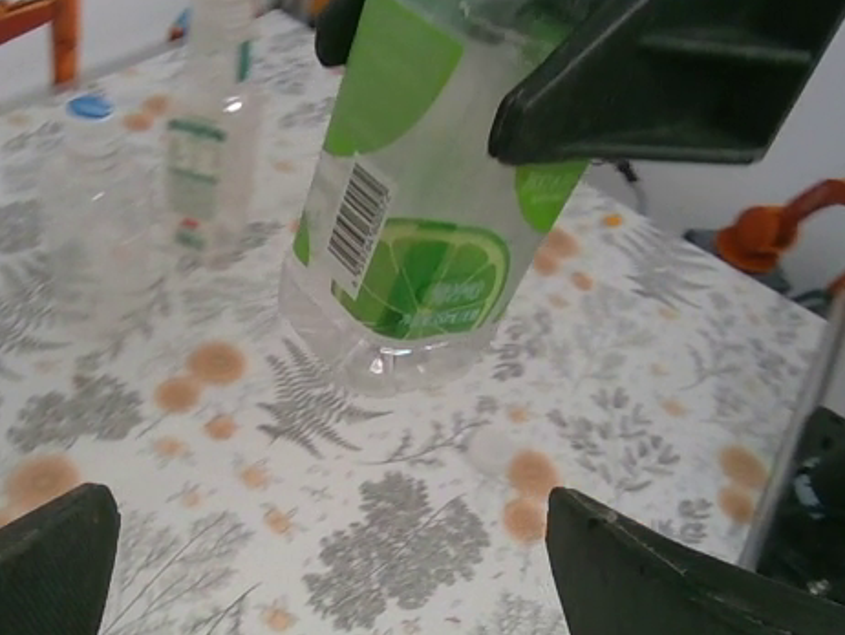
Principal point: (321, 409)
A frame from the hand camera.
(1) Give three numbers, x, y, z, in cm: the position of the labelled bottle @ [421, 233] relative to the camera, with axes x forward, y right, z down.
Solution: (17.0, 2.3, -4.2)
